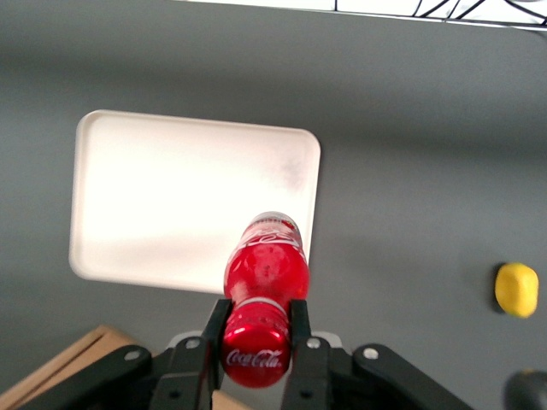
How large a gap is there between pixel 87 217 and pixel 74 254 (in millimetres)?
65

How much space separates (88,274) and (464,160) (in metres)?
0.631

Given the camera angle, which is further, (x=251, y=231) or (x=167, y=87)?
(x=167, y=87)

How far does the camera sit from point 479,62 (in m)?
0.509

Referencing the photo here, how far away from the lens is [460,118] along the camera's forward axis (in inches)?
20.22

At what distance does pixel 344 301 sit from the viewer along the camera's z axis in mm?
532

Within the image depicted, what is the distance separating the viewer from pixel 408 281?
1.735 feet

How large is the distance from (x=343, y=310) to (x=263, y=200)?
0.220 m

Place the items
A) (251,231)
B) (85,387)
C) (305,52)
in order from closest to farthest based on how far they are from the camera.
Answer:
(85,387), (251,231), (305,52)

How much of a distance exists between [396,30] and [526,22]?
0.199 m

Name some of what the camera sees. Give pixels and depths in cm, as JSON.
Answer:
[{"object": "cream tray", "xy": [171, 196], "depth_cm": 52.4}, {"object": "red coke bottle", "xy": [265, 272], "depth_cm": 16.1}]

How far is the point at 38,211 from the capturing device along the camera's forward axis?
1.731ft

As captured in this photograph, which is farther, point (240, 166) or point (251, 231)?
point (240, 166)

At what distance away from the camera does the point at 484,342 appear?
53.3 centimetres

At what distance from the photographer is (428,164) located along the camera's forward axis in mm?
518

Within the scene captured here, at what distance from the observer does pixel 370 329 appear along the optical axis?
534 millimetres

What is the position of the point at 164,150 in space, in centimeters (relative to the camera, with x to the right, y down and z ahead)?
(-17.9, -8.7, 52.0)

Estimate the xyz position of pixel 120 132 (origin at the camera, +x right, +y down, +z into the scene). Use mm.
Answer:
(-248, -115, 519)
